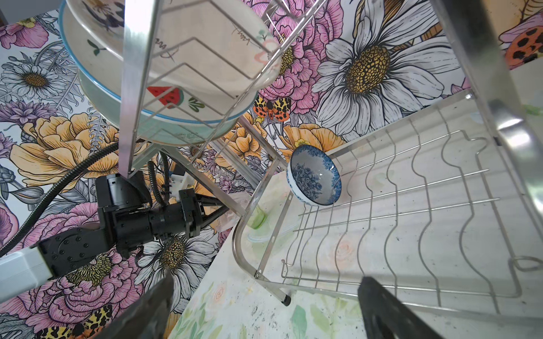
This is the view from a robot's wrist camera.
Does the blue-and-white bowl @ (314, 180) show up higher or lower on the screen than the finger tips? Higher
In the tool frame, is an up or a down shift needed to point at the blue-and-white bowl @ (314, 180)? down
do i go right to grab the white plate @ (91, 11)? No
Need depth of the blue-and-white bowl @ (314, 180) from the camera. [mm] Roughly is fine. 400
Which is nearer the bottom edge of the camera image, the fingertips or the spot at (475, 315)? The spot at (475, 315)
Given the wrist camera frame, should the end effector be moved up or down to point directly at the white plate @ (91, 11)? up
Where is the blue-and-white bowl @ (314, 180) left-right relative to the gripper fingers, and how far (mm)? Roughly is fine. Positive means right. 105
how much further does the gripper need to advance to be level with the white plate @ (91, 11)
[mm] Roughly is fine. 137
